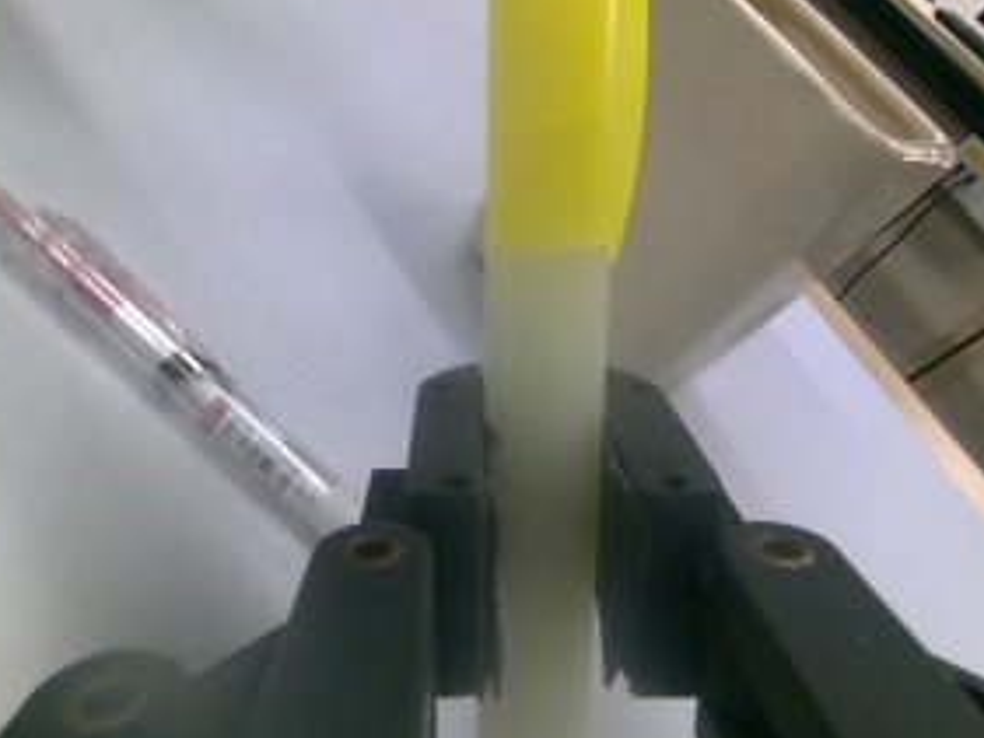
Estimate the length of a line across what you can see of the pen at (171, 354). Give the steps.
Actual span ≈ 1.1 cm
Edge pixels: (150, 375), (190, 336)
Apparent span = √((190 - 150)² + (375 - 336)²) = 56 px
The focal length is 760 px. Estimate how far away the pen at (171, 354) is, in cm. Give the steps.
Depth = focal length · actual span / apparent span = 760 · 1.1 / 56 = 14.9 cm
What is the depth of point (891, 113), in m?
0.219
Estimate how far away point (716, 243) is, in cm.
18.6
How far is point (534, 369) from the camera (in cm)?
8.4
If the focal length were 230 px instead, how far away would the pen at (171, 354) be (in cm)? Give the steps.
Depth = focal length · actual span / apparent span = 230 · 1.1 / 56 = 4.5 cm
